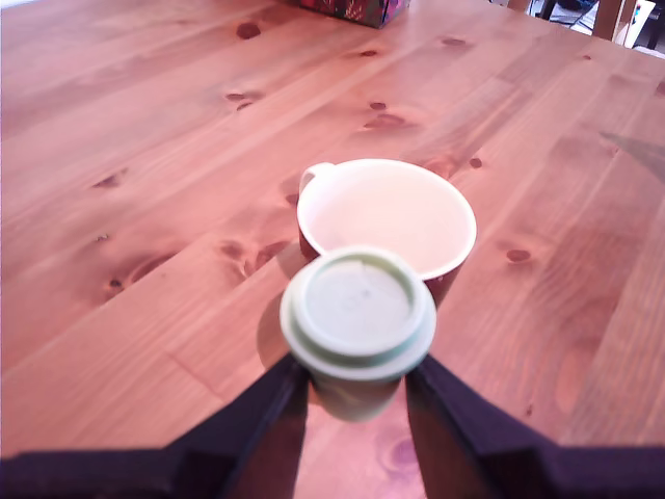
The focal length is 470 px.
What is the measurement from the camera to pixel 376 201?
0.252 m

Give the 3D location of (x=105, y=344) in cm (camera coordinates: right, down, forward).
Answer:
(-12.1, 4.8, 24.7)

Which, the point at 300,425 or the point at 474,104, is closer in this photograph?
the point at 300,425

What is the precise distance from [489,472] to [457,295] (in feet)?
0.740

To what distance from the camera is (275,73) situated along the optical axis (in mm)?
458

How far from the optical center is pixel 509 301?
0.287 m

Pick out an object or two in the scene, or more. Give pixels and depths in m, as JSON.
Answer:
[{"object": "pale sage-green coffee capsule", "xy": [357, 310], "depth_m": 0.109}]

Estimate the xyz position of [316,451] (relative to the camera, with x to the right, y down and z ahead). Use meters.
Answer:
(-0.009, 0.092, 0.218)

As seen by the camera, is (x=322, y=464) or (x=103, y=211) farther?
(x=103, y=211)

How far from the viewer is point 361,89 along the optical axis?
45.0 cm

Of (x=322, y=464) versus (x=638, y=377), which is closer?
(x=322, y=464)

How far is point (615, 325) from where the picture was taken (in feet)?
0.919

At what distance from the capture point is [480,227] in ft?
1.086

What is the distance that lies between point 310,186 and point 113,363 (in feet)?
0.443

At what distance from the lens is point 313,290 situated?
11.2 cm

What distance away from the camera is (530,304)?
0.287m

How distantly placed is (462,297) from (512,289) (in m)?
0.034

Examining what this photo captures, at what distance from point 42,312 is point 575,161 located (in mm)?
400
